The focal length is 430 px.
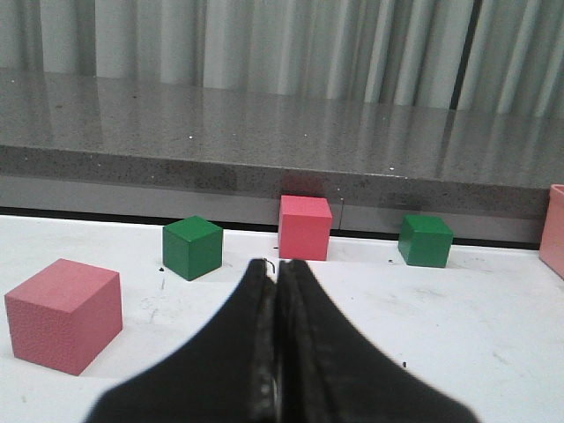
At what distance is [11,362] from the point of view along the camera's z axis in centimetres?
34.0

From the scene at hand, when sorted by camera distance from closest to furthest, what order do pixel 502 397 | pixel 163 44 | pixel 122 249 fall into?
1. pixel 502 397
2. pixel 122 249
3. pixel 163 44

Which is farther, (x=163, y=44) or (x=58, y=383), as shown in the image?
(x=163, y=44)

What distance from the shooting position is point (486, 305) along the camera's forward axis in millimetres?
477

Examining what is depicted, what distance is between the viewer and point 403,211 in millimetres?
592

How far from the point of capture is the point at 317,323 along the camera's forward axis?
0.277ft

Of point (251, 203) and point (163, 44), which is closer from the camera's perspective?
point (251, 203)

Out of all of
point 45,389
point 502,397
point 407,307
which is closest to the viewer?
point 45,389

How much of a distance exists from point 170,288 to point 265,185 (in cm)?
18.7

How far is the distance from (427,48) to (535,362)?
0.810m

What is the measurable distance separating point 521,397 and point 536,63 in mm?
923

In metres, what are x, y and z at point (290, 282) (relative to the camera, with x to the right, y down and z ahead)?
(0.002, 0.022, 0.107)

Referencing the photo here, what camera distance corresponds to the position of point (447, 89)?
1.041 m

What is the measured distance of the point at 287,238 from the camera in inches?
20.45

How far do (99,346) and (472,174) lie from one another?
0.509 metres

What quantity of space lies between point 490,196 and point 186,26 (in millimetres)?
798

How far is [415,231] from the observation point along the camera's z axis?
52.7 cm

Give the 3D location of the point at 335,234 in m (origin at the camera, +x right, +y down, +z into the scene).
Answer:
(0.074, 0.061, 0.608)

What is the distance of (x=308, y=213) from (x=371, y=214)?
12.0 centimetres

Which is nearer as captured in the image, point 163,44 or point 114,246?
point 114,246

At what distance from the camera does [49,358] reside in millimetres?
334

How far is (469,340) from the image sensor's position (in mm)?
417

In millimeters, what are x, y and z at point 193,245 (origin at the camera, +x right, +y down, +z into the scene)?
(-94, 56, 455)
